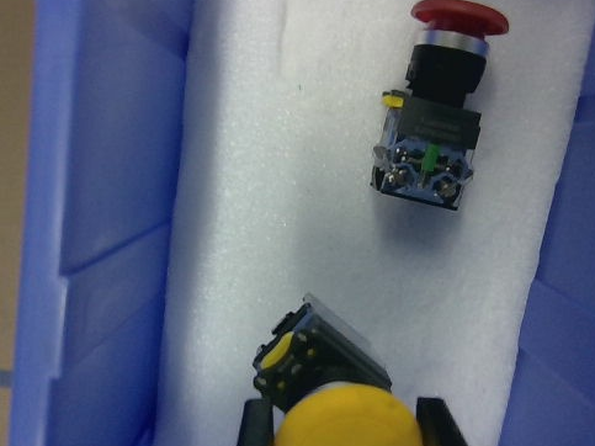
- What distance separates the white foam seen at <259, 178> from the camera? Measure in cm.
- 25.7 centimeters.
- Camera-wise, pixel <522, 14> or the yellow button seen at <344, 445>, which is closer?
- Going with the yellow button seen at <344, 445>.
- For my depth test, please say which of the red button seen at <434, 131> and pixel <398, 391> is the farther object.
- The more distant is pixel <398, 391>.
